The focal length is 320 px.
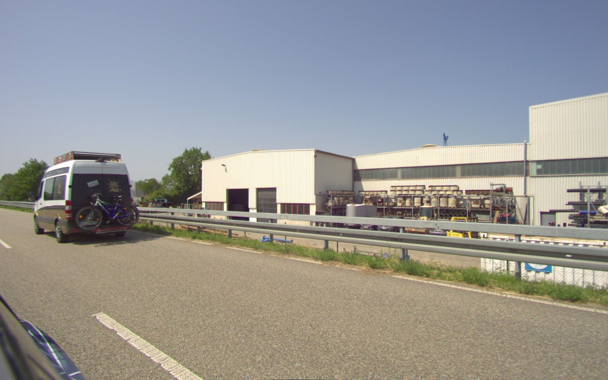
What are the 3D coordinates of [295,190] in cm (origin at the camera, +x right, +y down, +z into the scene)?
(-40, 15, 3613)

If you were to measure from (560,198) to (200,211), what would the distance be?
3251 cm

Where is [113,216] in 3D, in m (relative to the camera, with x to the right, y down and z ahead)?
(-4.96, 0.72, 8.43)

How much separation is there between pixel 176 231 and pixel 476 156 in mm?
31745

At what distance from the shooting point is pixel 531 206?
3006cm

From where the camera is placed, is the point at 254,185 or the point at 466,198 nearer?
the point at 466,198

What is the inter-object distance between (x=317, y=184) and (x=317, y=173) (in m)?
1.23

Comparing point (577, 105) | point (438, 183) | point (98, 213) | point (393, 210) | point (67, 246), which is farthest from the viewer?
point (393, 210)

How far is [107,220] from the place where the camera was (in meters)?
8.36

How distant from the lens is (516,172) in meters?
31.0

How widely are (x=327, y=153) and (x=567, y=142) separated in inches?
885

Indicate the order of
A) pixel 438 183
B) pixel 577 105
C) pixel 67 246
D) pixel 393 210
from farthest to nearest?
pixel 393 210, pixel 438 183, pixel 577 105, pixel 67 246

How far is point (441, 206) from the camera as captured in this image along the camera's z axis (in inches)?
1326

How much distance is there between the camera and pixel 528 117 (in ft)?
99.7

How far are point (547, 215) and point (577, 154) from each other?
5800 millimetres

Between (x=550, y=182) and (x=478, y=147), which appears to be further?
(x=478, y=147)

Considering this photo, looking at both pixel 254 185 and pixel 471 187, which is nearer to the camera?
pixel 471 187

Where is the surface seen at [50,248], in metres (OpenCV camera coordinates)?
(-7.03, 1.63, 8.92)

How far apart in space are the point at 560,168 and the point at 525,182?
2.91 meters

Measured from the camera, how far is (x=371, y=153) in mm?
40302

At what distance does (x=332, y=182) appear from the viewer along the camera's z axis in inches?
1485

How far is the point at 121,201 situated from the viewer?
837cm

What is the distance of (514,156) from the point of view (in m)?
31.1
